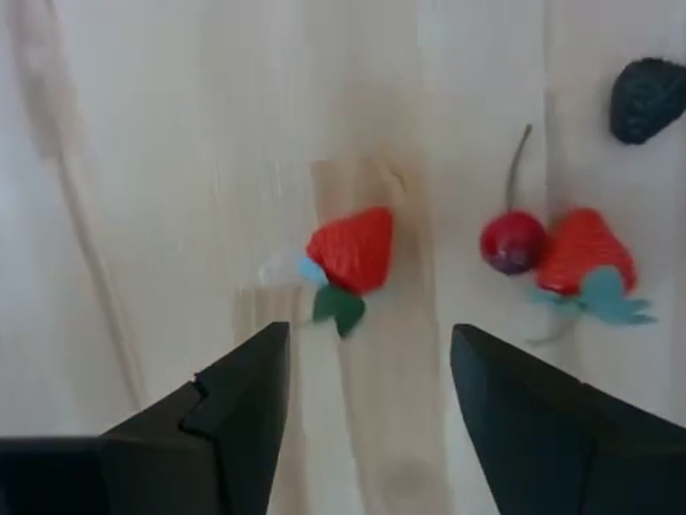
**Question:** What's the distance from my viewpoint to the dark berry at <653, 99> in mm? Number only.
**Answer:** 155

**Question:** The spot at pixel <638, 464> is how far from the camera in mm? Number only.
**Answer:** 52

**Question:** Give the depth of the cherry at <513, 239> relative to the camera. (in mm) Number only.
**Answer:** 169

**Question:** Please give distance of the spot at pixel <586, 326> from the spot at pixel <478, 173>. (in mm) Number only.
**Answer:** 79

**Question:** Work out whether the spot at pixel <586, 326> or the strawberry at <352, 251> is the more distant one.
**Answer:** spot at pixel <586, 326>

